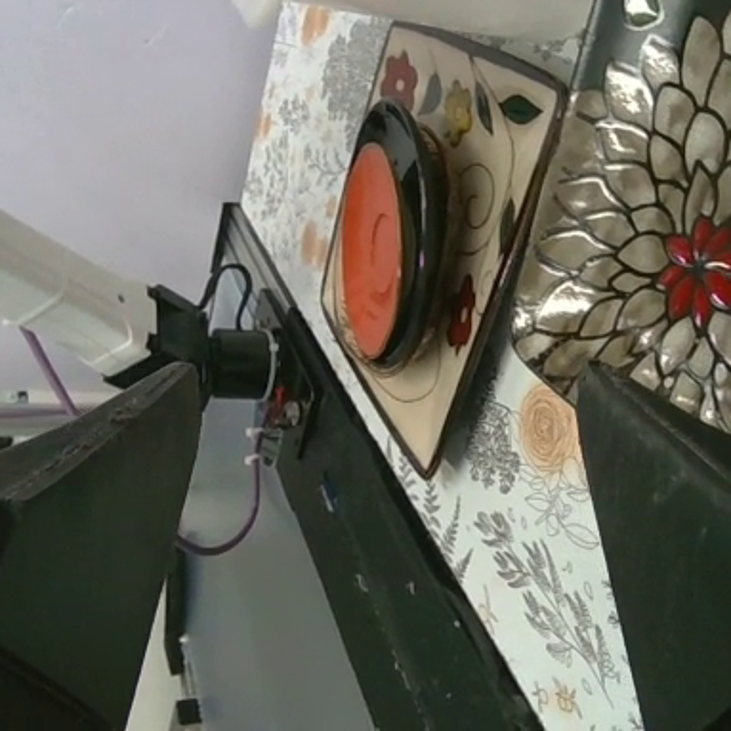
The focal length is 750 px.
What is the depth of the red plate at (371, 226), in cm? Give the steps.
Real size ≈ 12.0 cm
Edges: (373, 144), (373, 357)
Apparent size = 357 − 144 = 213 px
Depth = focal length × real size / apparent size = 750 × 12.0 / 213 = 42.3 cm
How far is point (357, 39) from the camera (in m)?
0.589
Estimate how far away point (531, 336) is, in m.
0.245
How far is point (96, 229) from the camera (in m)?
0.882
